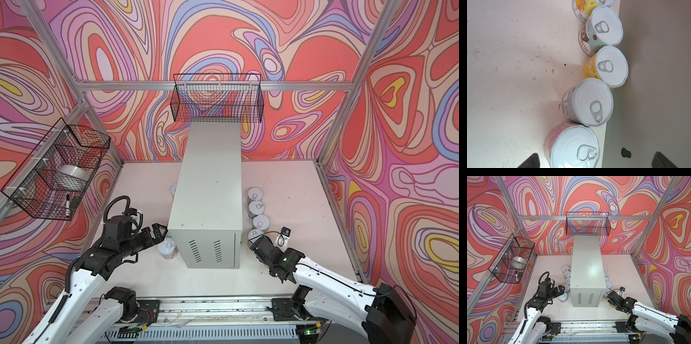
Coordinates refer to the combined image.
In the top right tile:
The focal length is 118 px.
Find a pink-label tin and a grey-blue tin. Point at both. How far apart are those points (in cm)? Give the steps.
Pink-label tin: at (573, 154), depth ~ 16.5 cm
Grey-blue tin: at (590, 102), depth ~ 19.1 cm
Gap in the image plane ~ 7.1 cm
Depth gap = 19.1 - 16.5 = 2.6 cm
Total distance = sqrt(gap in the image plane**2 + depth gap**2) = sqrt(7.1**2 + 2.6**2) = 7.6 cm
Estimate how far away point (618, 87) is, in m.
0.262
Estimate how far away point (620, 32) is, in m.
0.243
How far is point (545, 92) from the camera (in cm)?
21.4
